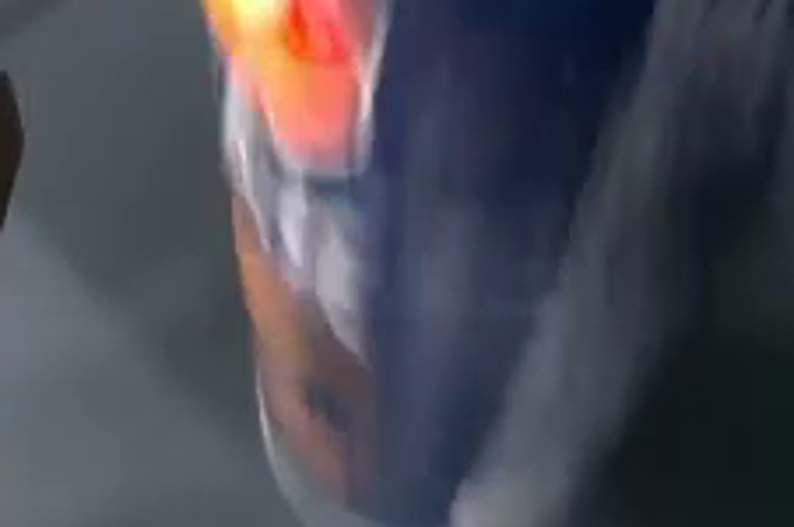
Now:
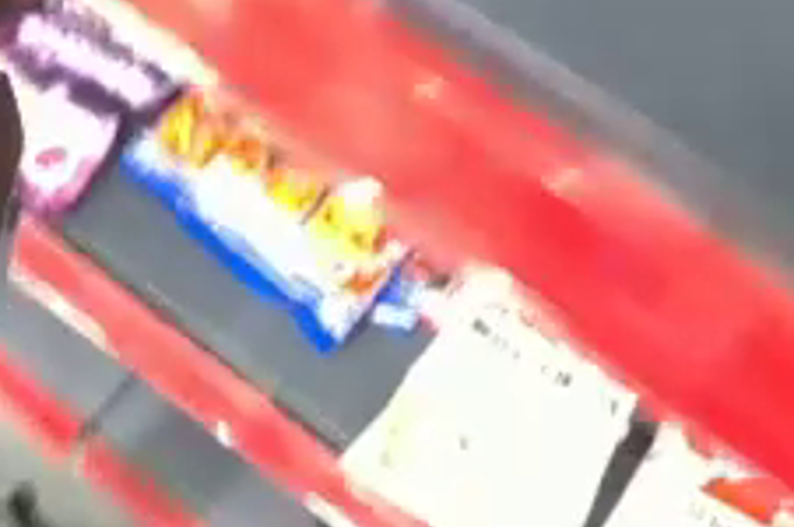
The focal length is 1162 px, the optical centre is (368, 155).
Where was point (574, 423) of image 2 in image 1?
out of view
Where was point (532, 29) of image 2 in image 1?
out of view
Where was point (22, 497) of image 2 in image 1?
out of view
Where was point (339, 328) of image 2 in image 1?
out of view
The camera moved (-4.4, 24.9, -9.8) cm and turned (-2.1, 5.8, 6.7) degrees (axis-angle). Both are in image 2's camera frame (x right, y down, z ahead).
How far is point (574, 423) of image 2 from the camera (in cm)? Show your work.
Match in image 1: out of view, so can't triangulate
Depth by eye ≈ 58.8 cm
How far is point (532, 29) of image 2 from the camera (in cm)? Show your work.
Match in image 1: out of view, so can't triangulate
Depth by eye ≈ 23.3 cm
